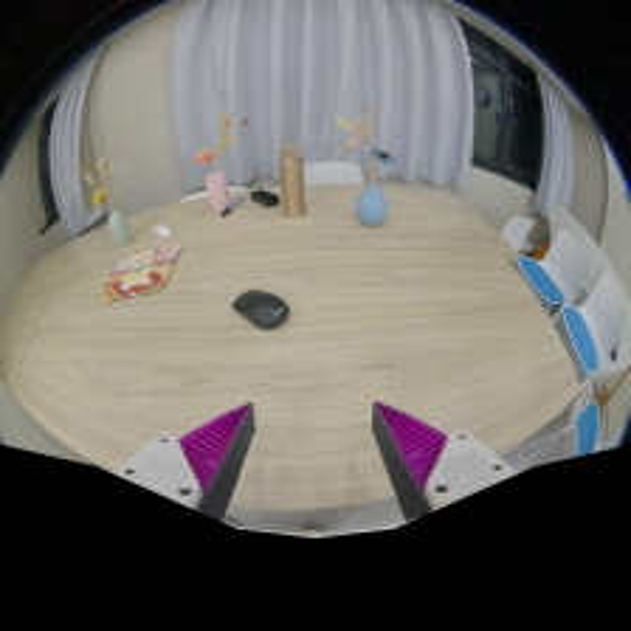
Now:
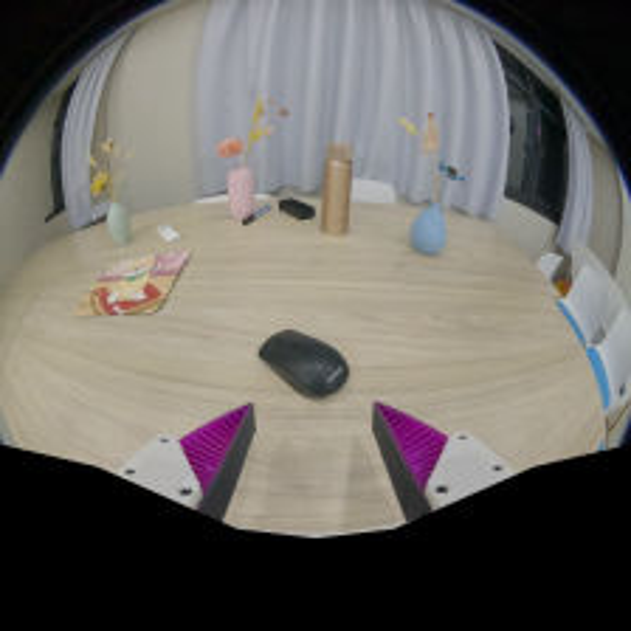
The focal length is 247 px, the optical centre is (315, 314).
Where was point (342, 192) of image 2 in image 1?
[296, 184]
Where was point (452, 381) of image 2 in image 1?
[371, 318]
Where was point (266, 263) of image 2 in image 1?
[239, 246]
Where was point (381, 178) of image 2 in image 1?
[347, 159]
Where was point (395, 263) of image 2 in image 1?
[341, 235]
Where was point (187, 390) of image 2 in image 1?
[187, 334]
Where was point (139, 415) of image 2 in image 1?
[155, 356]
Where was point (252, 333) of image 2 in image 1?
[228, 294]
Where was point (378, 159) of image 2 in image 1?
[343, 142]
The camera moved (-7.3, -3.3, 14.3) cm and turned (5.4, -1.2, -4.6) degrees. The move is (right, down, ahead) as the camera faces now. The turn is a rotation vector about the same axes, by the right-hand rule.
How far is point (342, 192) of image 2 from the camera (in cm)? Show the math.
Match in image 1: (296, 184)
Lens distortion: too large to triangulate
Depth by eye ≈ 49.3 cm
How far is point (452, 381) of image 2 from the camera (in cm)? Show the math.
Match in image 1: (371, 318)
Lens distortion: too large to triangulate
Depth by eye ≈ 27.6 cm
